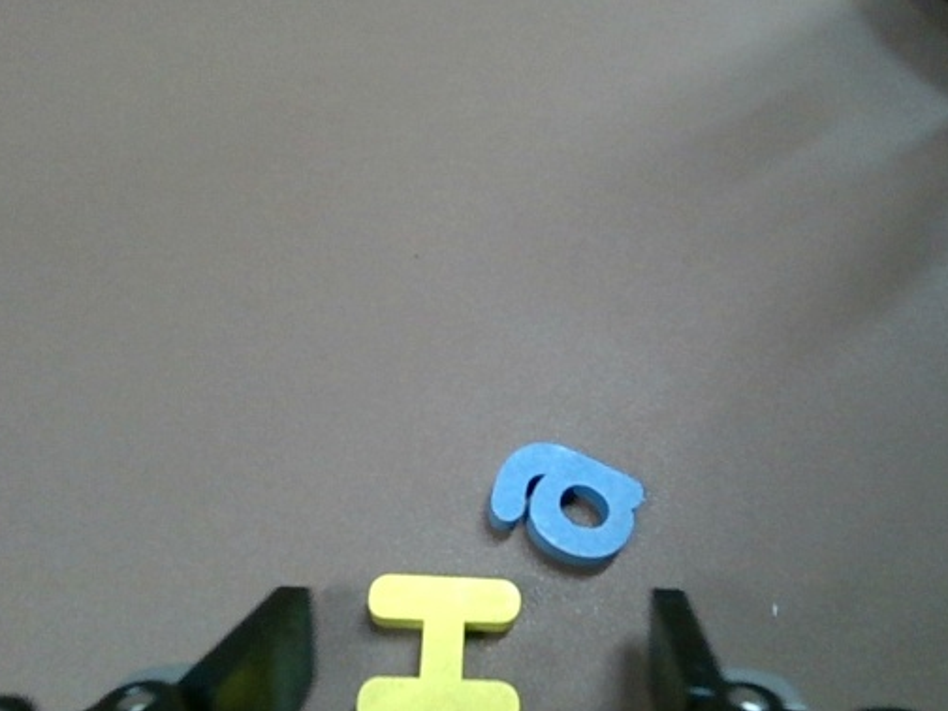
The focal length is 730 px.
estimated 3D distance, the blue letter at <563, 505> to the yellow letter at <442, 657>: 4.5 cm
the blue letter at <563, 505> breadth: 3.3 cm
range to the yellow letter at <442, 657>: 14.6 cm
